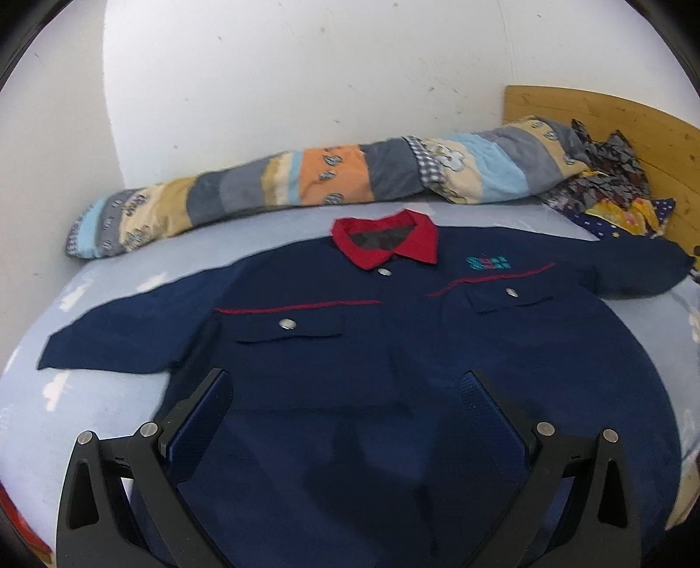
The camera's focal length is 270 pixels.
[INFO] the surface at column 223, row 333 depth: 11.4 inches
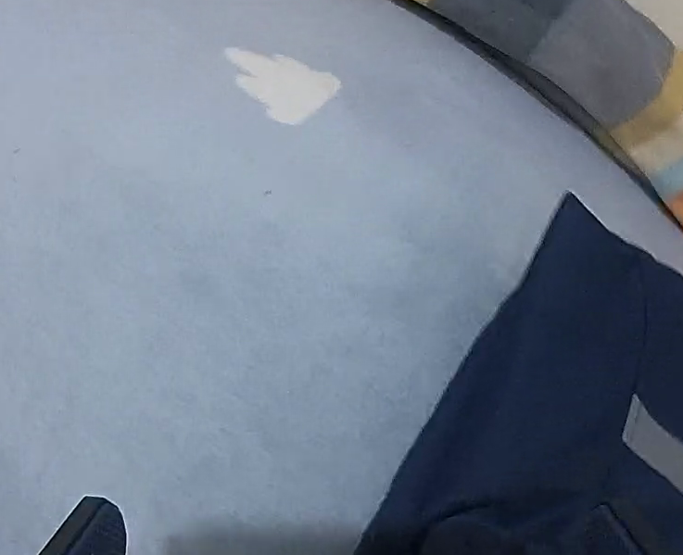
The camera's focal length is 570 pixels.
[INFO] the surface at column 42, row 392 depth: 6.5 inches
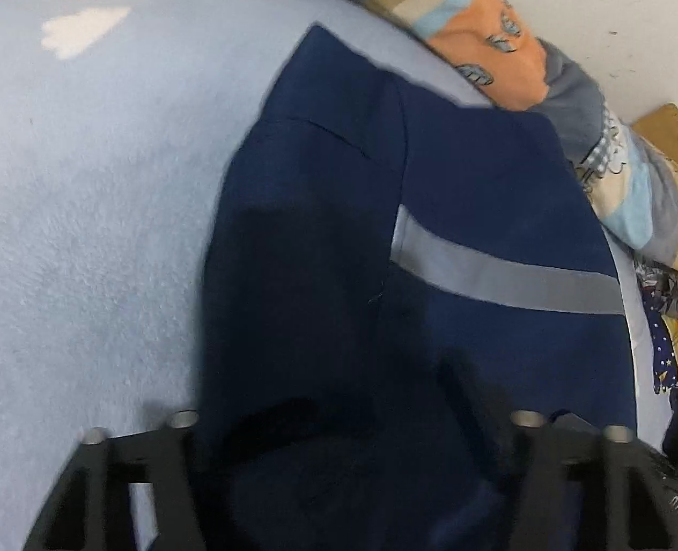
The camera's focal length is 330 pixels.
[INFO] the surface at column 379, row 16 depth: 12.7 inches
